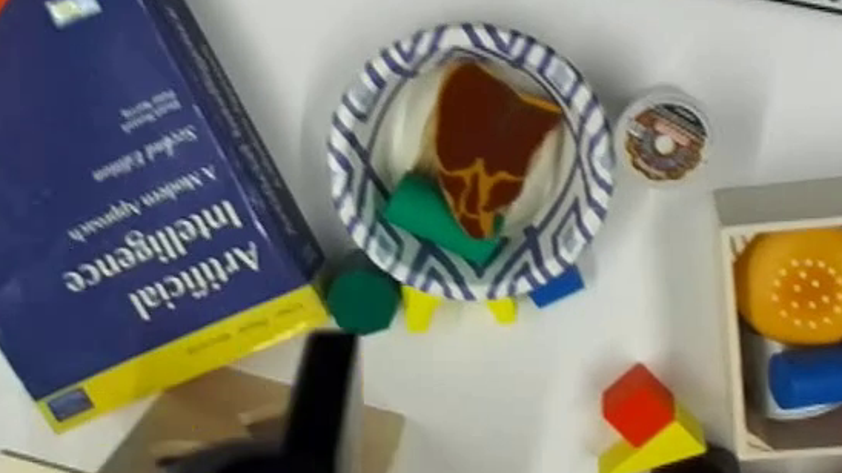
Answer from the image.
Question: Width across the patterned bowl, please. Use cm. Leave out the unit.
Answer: 15

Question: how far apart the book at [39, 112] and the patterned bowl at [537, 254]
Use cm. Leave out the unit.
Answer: 27

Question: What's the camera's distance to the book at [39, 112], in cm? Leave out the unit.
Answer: 59

